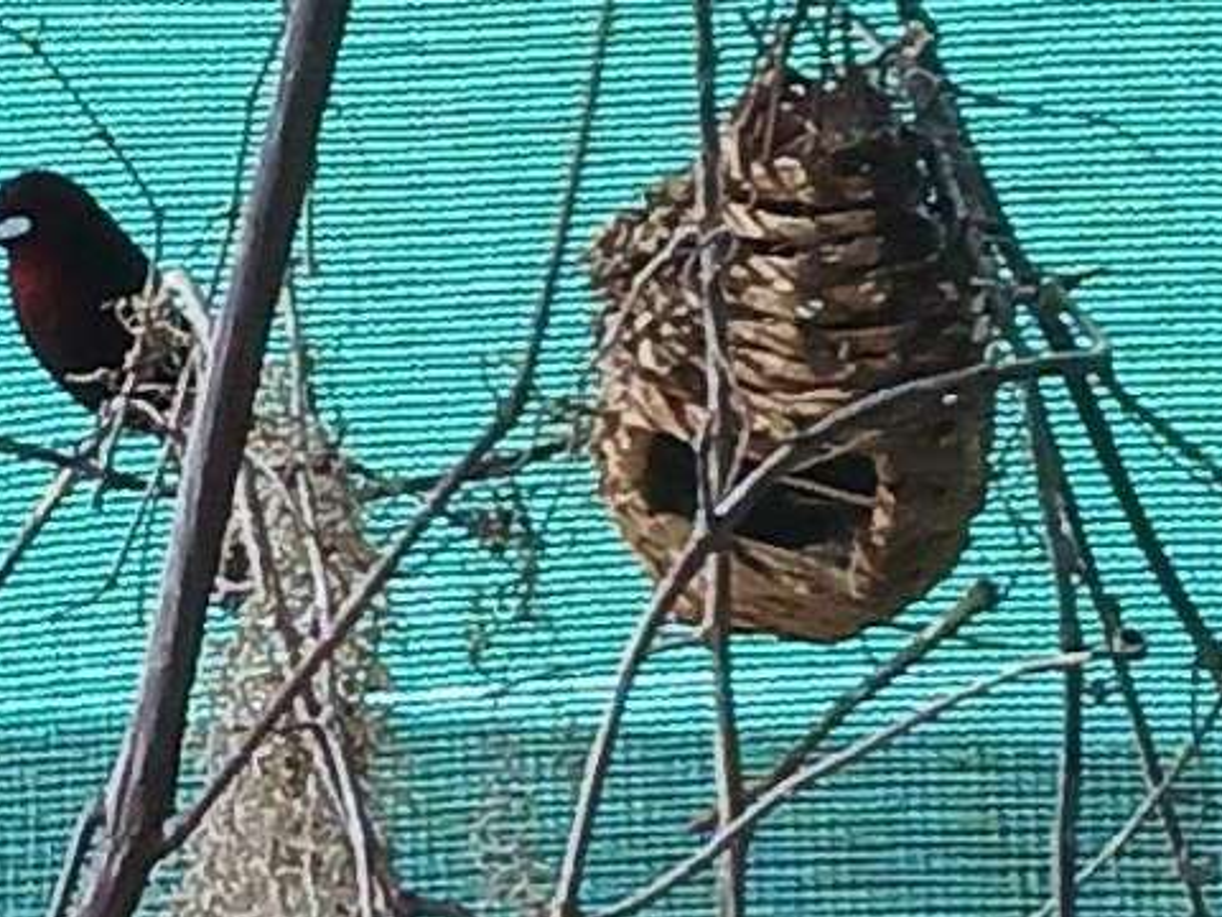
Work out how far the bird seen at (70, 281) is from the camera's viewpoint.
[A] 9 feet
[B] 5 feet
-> [B]
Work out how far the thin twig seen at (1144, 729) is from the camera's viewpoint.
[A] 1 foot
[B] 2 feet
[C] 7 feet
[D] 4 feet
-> [D]
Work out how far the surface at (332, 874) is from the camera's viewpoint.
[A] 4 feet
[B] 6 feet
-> [A]
